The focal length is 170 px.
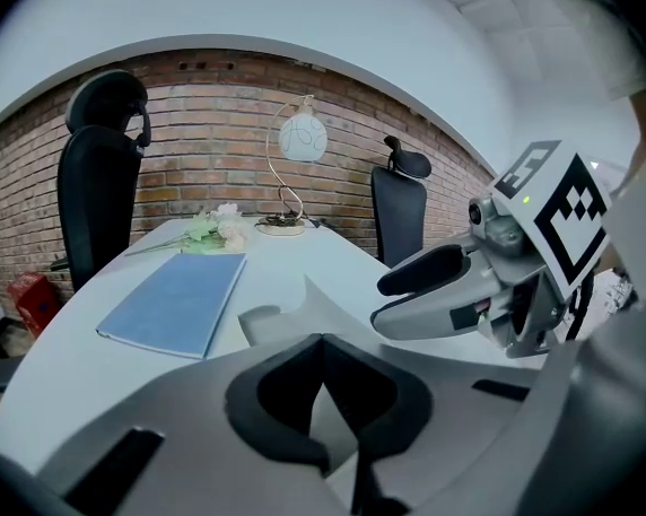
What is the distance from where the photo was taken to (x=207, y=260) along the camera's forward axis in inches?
10.63

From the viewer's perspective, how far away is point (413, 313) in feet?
0.346

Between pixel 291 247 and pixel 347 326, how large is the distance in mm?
255

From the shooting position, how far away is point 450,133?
2.755 ft

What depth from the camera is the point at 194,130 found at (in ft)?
1.491

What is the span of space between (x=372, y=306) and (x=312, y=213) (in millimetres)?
638

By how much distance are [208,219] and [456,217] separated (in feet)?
6.089

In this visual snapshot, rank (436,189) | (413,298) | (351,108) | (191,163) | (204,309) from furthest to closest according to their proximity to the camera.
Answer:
(436,189), (351,108), (191,163), (204,309), (413,298)

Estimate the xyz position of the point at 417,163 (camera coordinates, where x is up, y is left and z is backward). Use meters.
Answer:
(0.469, -0.470, -0.714)

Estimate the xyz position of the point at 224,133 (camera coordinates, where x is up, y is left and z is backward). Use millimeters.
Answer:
(474, 379, -507)

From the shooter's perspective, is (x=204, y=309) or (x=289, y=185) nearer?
(x=204, y=309)

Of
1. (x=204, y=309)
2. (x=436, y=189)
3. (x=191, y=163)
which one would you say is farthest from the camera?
(x=436, y=189)

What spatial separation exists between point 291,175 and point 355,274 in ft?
1.866

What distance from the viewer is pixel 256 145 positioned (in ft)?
1.886

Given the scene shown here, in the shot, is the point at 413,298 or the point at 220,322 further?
the point at 220,322

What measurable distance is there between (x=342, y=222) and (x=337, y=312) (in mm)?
717

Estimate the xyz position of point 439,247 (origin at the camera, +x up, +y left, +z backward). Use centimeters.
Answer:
(1.0, -12.1, -15.6)

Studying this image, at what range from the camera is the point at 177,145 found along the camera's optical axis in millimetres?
450

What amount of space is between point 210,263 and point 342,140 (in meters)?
0.765

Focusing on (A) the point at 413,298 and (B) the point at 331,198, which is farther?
(B) the point at 331,198

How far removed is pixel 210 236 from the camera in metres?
0.331

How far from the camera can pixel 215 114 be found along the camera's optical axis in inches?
18.09

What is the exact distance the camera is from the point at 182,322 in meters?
0.146
